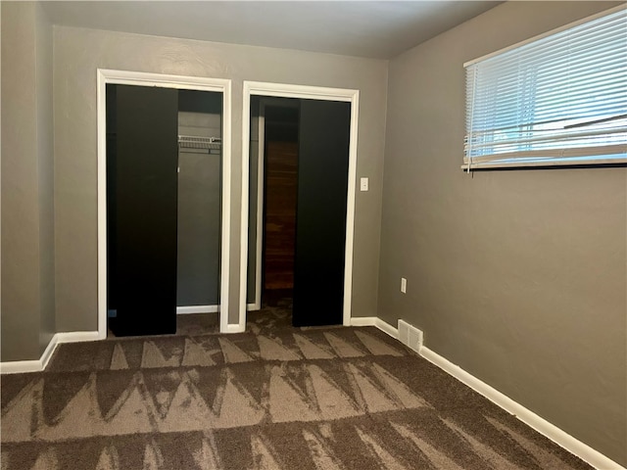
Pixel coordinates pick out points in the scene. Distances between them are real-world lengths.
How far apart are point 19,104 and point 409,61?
2.77m

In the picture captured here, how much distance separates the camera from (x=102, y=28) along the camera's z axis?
346 centimetres

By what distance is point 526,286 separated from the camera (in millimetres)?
2557

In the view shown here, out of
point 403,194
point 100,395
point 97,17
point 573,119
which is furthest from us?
point 403,194

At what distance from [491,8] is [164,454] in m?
2.99

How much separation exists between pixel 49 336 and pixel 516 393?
3098 mm

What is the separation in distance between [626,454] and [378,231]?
2.56 metres

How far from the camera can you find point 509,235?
267 centimetres

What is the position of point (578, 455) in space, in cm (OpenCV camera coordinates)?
(124, 104, 222)

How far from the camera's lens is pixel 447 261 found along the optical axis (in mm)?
3242

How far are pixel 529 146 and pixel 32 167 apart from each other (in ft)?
9.73

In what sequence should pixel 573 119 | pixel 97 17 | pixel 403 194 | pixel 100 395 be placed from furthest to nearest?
pixel 403 194 → pixel 97 17 → pixel 100 395 → pixel 573 119

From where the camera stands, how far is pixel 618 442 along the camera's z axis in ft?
6.70

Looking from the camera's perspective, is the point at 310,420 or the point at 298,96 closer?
the point at 310,420

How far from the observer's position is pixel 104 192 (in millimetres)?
3625

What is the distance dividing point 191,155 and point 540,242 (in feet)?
10.2

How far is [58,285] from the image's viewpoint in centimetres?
360

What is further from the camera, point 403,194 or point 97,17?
point 403,194

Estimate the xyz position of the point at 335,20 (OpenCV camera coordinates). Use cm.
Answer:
(15, -142, 312)

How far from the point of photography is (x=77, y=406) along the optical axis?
258 centimetres

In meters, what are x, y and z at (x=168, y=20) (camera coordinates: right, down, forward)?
(-0.99, -1.47, 3.23)

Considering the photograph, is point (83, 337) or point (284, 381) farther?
point (83, 337)

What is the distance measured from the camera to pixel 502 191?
8.96 feet
